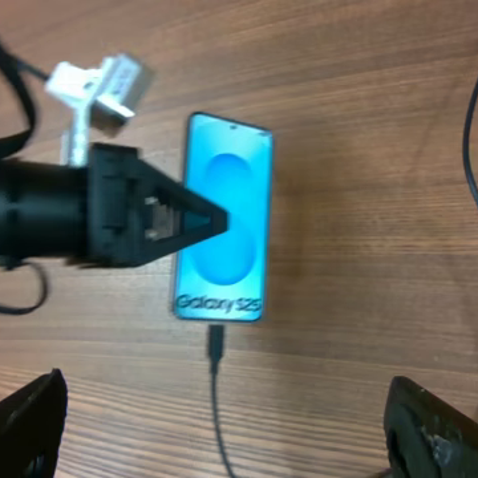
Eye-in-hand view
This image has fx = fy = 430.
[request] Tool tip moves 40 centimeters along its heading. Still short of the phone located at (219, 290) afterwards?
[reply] No
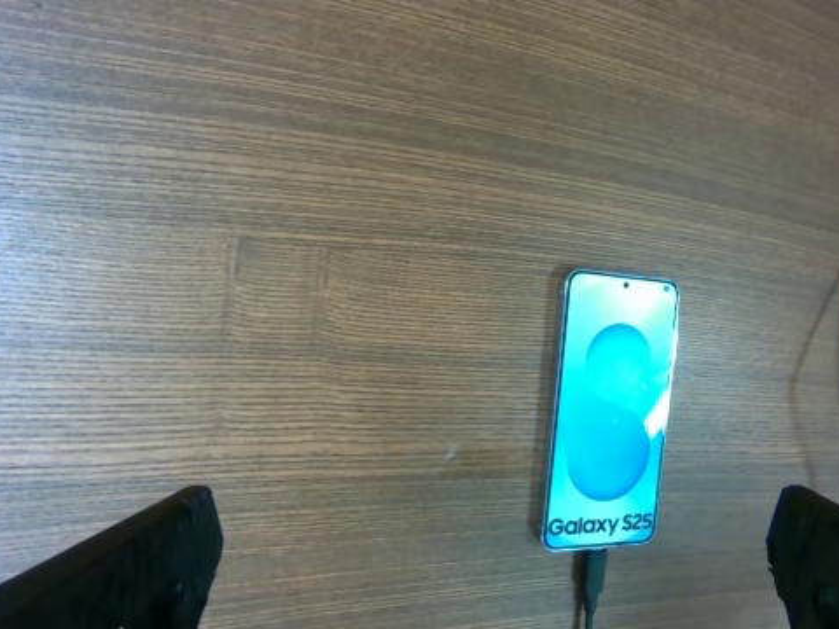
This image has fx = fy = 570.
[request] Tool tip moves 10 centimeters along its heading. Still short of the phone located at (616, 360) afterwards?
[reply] Yes
